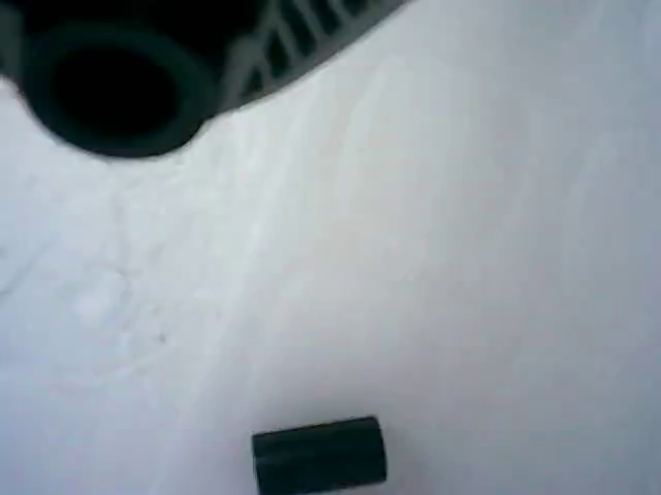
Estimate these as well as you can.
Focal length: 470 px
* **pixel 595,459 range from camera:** 288 millimeters
